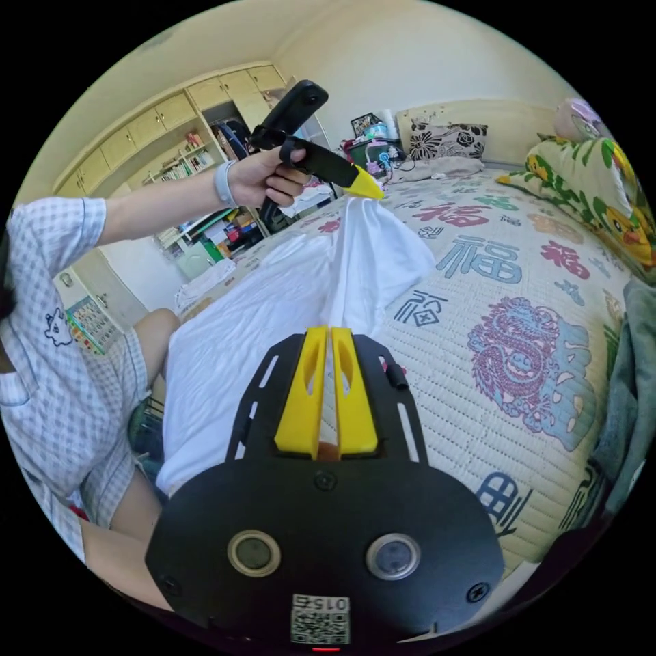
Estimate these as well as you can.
Of point <367, 434> and point <367, 365>, nearest the camera position is point <367, 434>.
From the lens, point <263, 328> is about 33.2cm away.
Measured from the camera, point <391, 321> is 23.3cm away.
Measured point to point, point <363, 165> and point <326, 431> are 216.1cm apart.
